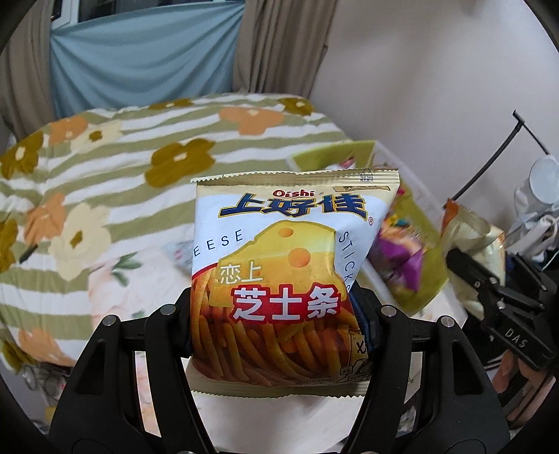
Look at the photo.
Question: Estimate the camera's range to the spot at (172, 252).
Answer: 33 cm

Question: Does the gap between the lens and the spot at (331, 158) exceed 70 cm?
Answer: no

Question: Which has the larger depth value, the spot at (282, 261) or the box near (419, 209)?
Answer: the box near (419, 209)

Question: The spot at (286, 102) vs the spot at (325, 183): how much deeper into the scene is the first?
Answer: 103 cm

